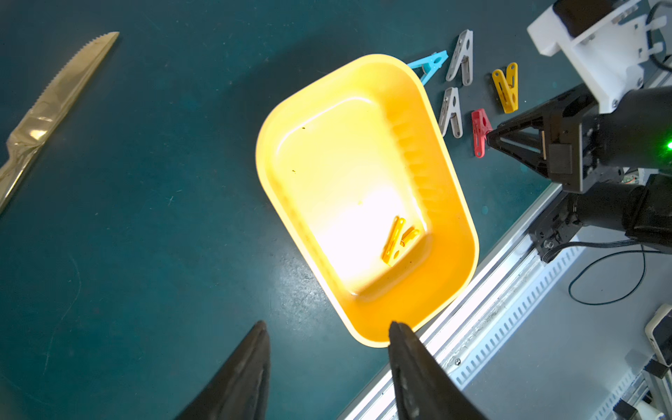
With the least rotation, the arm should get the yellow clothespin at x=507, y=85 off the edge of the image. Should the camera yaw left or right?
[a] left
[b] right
a
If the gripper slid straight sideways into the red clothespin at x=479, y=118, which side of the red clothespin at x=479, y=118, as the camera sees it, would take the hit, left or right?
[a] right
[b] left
b
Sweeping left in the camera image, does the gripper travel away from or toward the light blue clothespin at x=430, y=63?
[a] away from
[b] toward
a
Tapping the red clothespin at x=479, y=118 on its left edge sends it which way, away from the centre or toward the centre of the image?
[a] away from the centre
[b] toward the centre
a
